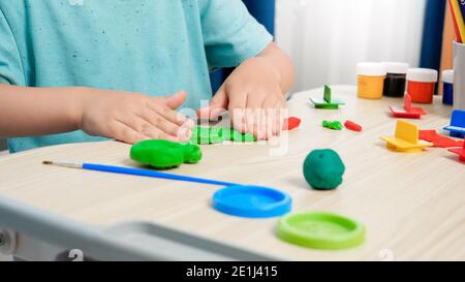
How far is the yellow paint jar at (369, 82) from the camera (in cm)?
116.8
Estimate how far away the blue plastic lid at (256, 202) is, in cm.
73.0
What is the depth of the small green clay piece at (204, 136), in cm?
91.1
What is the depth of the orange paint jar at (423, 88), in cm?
114.9
